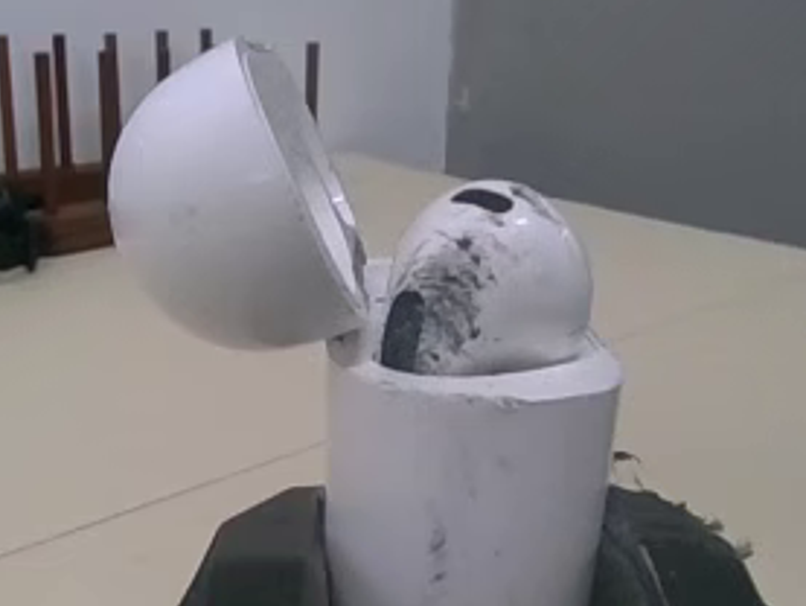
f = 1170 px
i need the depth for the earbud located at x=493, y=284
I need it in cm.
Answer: roughly 7.6 cm
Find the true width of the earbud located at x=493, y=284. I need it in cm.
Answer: roughly 1.3 cm
